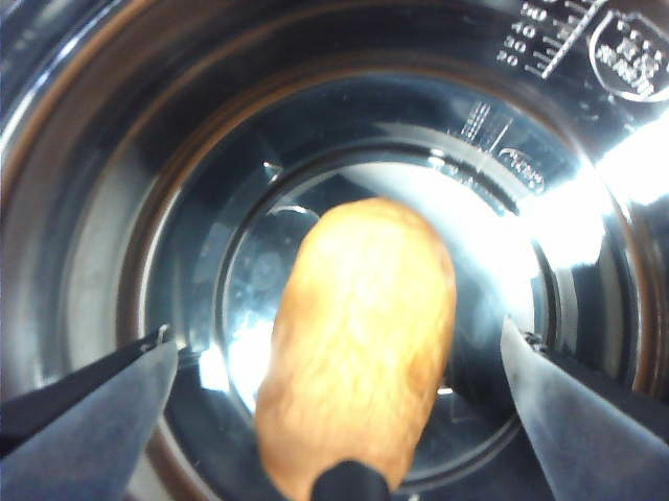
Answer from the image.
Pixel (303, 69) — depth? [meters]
0.160 meters
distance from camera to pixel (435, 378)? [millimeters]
114 millimeters
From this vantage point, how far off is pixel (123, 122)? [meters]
0.139 meters
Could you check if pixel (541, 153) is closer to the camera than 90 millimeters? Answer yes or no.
no
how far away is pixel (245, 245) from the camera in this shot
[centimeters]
19.0 centimeters
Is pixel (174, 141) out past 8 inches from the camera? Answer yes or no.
no
